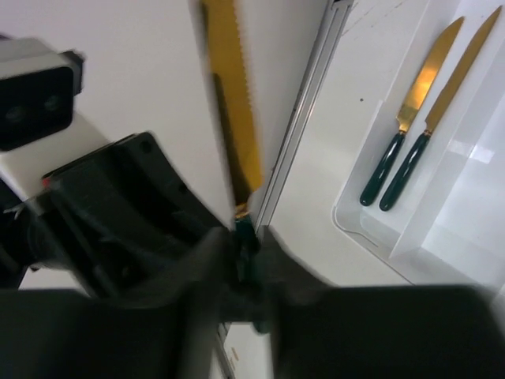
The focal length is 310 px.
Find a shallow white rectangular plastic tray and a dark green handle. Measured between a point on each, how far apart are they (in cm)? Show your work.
Shallow white rectangular plastic tray: pixel (443, 233), depth ≈ 26.3 cm
Dark green handle: pixel (400, 179), depth ≈ 30.3 cm
Gap across the image ≈ 5.1 cm
Depth gap = 30.3 − 26.3 = 4.0 cm
Straight-line distance = √(gap across the image² + depth gap²) = √(5.1² + 4.0²) = 6.5 cm
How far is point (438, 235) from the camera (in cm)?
26.7
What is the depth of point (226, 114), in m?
0.120
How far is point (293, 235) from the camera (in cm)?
45.6
